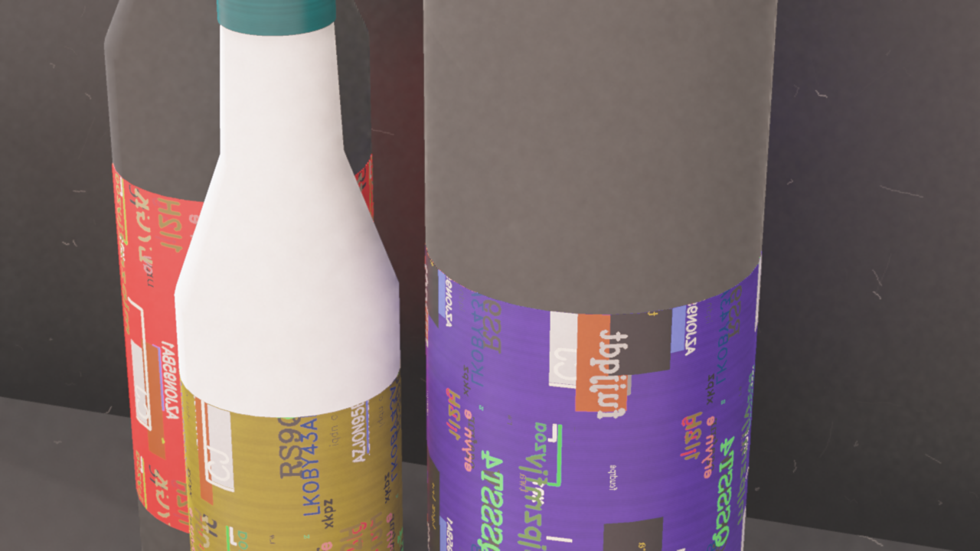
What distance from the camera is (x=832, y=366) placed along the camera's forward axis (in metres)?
0.701

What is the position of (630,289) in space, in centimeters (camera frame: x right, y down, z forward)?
(3.4, 0.3, 52.0)

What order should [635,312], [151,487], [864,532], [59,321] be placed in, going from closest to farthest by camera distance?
[635,312], [151,487], [864,532], [59,321]

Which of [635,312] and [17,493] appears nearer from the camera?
[635,312]

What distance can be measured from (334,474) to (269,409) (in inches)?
1.06

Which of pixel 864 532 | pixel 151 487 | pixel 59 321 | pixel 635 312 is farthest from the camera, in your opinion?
pixel 59 321

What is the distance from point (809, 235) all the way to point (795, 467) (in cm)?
8.5

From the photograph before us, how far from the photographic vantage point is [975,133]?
0.655 metres

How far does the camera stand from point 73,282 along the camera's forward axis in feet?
2.557

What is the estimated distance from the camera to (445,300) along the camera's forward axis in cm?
54.6

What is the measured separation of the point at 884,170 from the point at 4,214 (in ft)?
1.045

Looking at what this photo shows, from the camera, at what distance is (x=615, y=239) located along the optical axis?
514 mm

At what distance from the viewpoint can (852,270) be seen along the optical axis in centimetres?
68.5

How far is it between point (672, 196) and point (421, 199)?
22.0 cm

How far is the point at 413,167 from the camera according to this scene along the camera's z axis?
0.718 metres

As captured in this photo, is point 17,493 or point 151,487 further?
point 17,493

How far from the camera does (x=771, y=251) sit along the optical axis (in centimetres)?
69.1

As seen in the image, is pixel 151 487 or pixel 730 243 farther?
pixel 151 487

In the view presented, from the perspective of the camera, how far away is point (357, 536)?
580mm

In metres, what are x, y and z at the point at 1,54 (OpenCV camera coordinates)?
(-0.171, -0.077, 0.749)

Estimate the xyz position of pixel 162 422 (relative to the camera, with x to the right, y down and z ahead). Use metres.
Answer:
(-0.097, 0.044, 0.636)

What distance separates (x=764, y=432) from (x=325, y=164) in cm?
23.1

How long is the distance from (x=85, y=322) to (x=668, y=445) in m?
0.312
